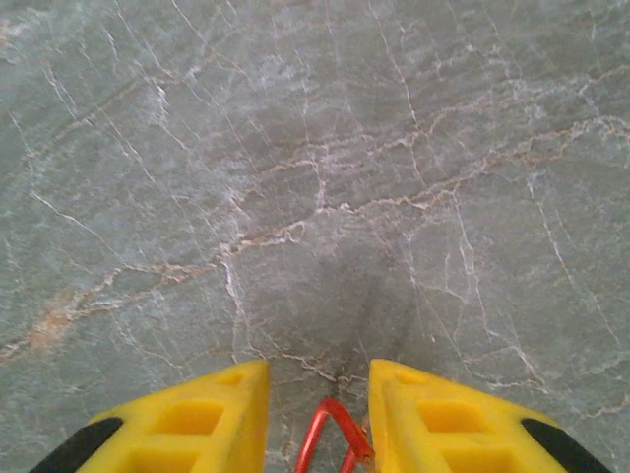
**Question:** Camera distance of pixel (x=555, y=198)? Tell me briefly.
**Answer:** It's roughly 0.109 metres from the lens.

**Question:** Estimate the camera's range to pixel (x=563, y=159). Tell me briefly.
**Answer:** It's roughly 0.110 metres from the lens.

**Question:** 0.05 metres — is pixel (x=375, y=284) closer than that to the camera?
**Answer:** no

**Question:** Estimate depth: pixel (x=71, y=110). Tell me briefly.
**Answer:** The depth is 0.129 metres.

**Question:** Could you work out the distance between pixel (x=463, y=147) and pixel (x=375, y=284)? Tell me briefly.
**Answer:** About 0.048 metres, straight-line.

